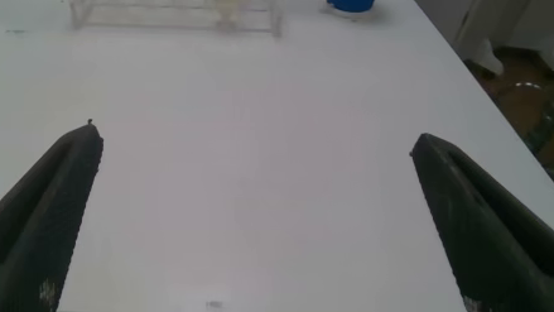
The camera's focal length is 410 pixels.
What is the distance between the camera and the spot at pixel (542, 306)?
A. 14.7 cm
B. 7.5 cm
B. 7.5 cm

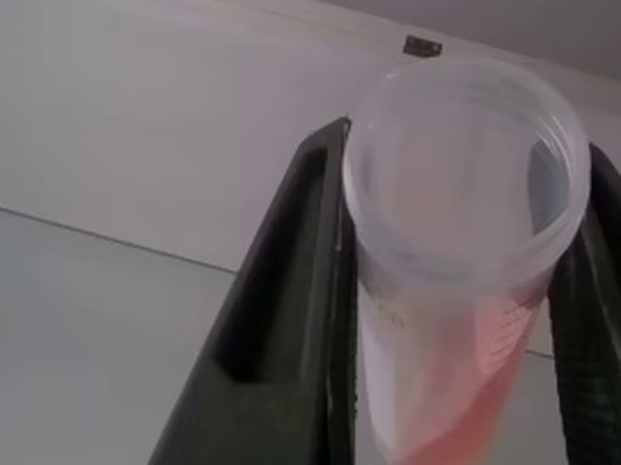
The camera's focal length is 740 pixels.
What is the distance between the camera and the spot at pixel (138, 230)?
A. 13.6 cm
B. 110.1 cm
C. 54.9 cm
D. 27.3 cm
B. 110.1 cm

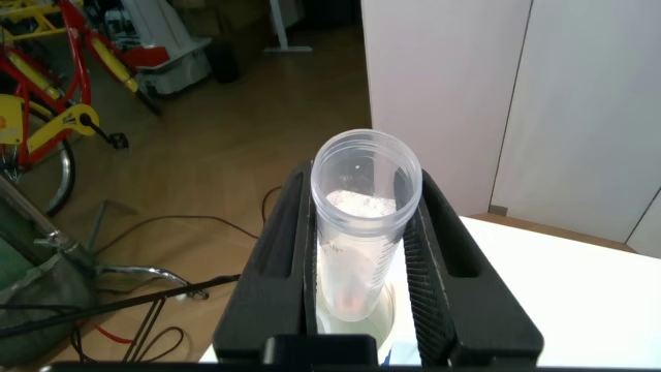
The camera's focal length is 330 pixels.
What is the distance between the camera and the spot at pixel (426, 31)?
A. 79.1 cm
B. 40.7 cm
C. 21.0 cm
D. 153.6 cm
A. 79.1 cm

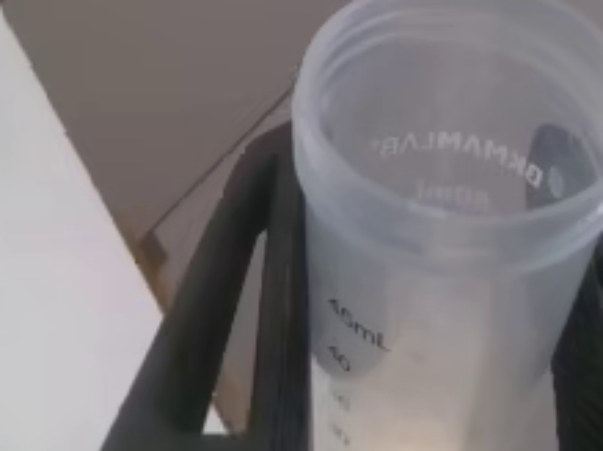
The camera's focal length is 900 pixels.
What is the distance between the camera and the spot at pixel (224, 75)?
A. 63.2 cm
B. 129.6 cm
B. 129.6 cm

